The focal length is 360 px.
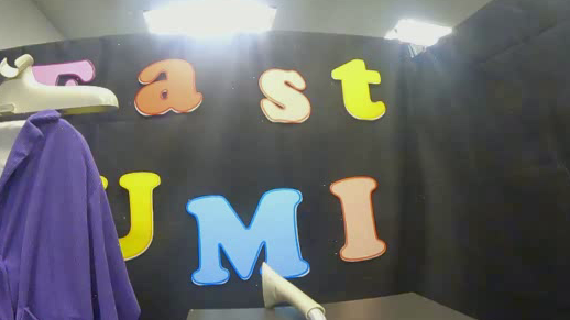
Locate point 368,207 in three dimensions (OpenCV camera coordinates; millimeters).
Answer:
(274, 170, 1145)

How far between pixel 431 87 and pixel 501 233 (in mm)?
635

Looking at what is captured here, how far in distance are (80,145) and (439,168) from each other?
107.1cm

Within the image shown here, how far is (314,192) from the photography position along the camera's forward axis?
1.11 metres

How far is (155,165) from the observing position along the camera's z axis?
1.01m

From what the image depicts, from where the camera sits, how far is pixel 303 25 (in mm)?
3005

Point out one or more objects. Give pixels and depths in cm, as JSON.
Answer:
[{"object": "purple jacket", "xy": [18, 254], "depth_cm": 39.8}]

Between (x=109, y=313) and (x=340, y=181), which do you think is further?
(x=340, y=181)

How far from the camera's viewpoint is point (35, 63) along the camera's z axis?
3.162ft

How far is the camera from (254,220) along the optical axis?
1032mm

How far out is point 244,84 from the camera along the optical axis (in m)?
1.18

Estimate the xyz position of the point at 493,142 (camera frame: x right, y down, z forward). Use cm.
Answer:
(64.4, -7.5, 97.3)

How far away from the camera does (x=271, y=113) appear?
116.5 centimetres

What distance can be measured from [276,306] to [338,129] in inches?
28.33

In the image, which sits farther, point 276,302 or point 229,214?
point 229,214

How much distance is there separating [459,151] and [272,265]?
0.73 meters

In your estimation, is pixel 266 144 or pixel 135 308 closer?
pixel 135 308

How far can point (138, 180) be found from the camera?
3.215 ft
